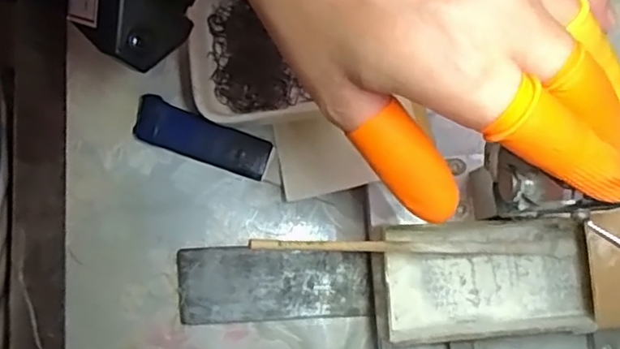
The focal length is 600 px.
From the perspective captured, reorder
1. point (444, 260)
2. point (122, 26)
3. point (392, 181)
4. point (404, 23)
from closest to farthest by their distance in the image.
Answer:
point (404, 23) → point (392, 181) → point (122, 26) → point (444, 260)

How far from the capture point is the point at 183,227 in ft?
1.026

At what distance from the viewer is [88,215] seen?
1.024 ft

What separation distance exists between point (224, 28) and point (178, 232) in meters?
0.113

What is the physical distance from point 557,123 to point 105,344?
0.243 metres

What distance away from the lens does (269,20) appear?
0.568 feet

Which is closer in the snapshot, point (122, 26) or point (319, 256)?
point (122, 26)

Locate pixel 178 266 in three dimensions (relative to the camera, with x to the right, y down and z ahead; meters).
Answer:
(-0.067, 0.047, 0.306)

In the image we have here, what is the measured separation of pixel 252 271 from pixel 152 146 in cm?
8.6

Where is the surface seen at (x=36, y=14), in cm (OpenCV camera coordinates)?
(-15.0, -8.8, 32.8)

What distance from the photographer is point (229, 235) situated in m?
0.314

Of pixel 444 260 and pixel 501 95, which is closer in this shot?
pixel 501 95

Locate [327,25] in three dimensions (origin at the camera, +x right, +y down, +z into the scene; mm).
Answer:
(5, -41, 162)

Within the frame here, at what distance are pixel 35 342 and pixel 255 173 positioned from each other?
0.139 meters

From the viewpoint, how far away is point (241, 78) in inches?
12.67

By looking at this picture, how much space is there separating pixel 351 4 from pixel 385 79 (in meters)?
0.022

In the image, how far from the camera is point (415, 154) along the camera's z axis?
0.187 metres

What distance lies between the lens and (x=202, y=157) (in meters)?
0.318

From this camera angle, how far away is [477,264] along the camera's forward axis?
0.299 m

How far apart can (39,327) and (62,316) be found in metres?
0.012

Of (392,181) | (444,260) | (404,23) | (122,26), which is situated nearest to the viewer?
(404,23)

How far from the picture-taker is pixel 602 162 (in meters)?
0.166

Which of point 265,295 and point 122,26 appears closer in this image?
point 122,26
